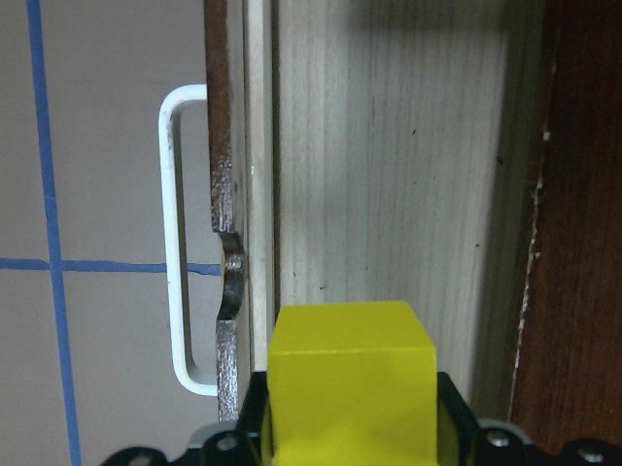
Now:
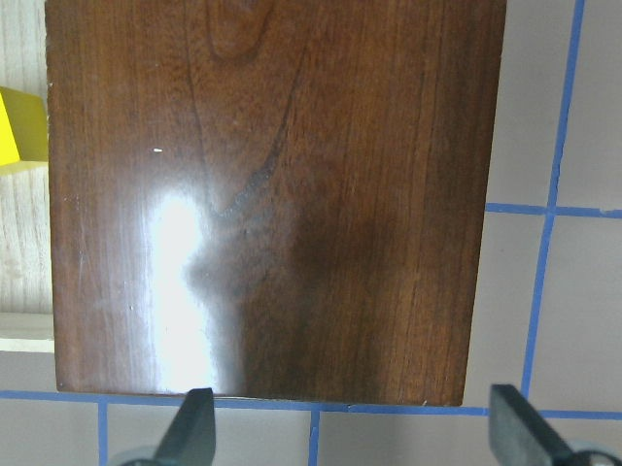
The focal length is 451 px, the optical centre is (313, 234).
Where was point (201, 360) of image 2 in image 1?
out of view
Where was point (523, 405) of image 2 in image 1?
on the gripper
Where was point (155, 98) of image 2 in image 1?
out of view
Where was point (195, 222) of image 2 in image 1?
out of view
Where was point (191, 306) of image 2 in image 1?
out of view
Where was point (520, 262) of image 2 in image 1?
out of view
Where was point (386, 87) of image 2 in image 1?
out of view
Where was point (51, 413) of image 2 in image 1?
out of view
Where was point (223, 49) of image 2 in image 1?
out of view
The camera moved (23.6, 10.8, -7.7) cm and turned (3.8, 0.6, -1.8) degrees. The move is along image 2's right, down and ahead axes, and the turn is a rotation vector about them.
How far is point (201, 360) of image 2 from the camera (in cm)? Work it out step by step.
Same point in image 1: out of view, so can't triangulate
Depth ≈ 28.3 cm
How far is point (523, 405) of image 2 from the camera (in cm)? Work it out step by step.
Same point in image 1: it moves with the camera, so can't triangulate
Depth ≈ 12.9 cm
